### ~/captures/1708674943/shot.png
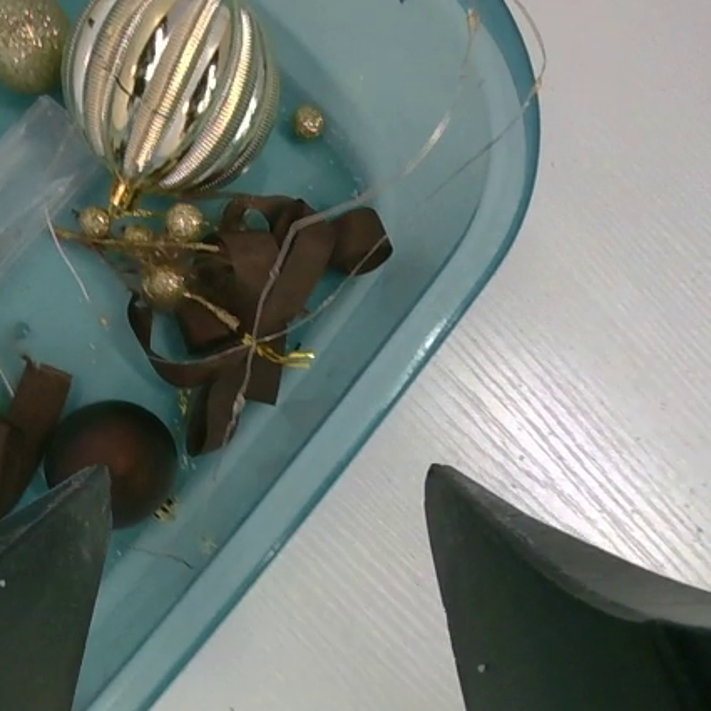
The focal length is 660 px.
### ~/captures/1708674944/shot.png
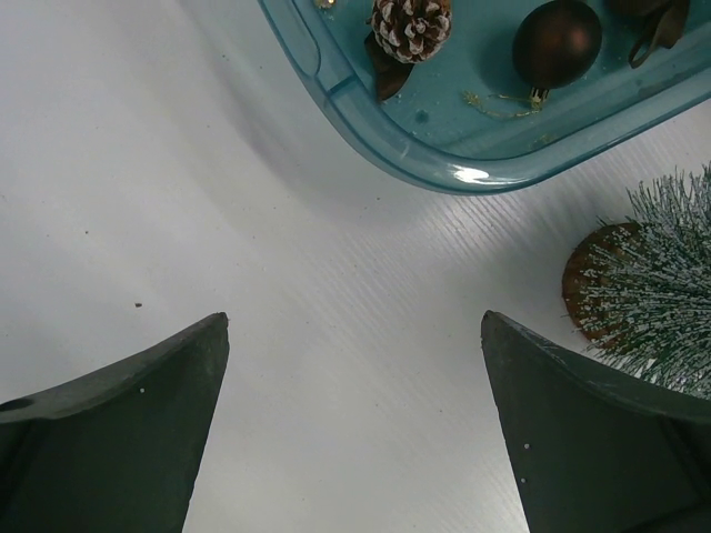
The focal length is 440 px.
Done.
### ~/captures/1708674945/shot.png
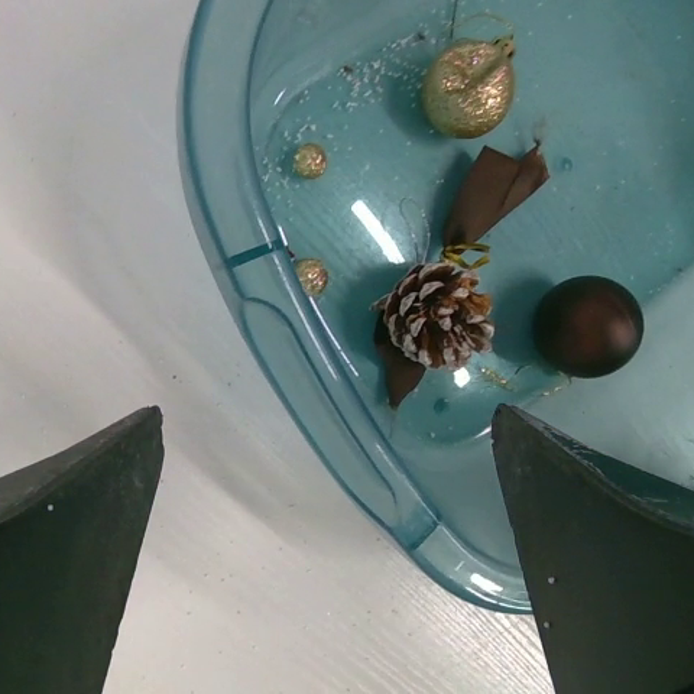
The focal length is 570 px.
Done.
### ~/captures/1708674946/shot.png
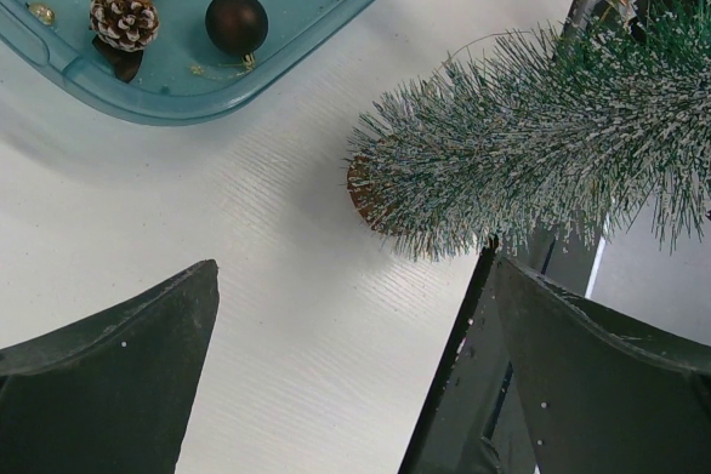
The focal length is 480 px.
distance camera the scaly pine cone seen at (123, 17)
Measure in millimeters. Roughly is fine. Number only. 321
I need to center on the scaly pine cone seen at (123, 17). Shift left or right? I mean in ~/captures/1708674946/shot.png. left
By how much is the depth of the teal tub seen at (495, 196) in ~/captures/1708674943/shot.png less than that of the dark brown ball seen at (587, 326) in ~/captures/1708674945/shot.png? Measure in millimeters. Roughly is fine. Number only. 50
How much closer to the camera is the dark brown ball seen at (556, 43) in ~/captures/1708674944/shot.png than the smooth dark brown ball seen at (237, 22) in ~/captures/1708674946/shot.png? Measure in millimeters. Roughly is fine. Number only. 115
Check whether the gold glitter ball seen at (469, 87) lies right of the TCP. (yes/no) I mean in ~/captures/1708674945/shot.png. Yes.
